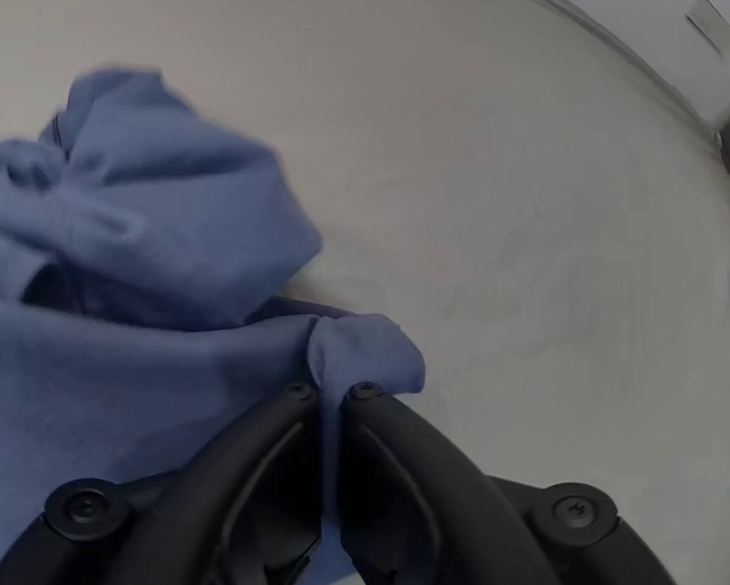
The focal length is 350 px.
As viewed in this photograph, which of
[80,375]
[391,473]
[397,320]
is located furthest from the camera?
[397,320]

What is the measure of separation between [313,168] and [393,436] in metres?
0.15

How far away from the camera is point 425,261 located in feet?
0.60

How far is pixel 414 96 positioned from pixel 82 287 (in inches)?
9.69

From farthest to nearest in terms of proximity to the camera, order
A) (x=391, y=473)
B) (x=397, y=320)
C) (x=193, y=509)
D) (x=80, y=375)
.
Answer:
(x=397, y=320)
(x=80, y=375)
(x=391, y=473)
(x=193, y=509)

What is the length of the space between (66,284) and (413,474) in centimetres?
13.2

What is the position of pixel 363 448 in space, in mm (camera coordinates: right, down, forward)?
(0, 40, 83)

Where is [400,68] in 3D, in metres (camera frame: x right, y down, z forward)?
(0.033, -0.182, 0.243)

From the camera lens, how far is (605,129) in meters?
0.33

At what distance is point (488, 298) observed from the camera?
0.612 ft

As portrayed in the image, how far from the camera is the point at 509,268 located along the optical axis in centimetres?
19.9

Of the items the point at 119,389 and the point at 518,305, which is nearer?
the point at 119,389

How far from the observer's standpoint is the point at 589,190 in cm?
26.1

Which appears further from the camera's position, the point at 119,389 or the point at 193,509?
the point at 119,389

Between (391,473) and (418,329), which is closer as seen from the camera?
(391,473)

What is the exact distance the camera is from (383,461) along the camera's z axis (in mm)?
75

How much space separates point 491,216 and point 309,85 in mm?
152

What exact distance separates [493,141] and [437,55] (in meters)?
0.11

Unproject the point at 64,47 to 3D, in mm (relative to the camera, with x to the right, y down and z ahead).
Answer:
(-238, -180, 150)

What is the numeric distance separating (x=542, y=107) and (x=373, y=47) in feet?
0.61

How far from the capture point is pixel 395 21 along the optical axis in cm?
27.5

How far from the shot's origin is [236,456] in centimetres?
6.9

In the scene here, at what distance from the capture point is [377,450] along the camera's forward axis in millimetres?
78
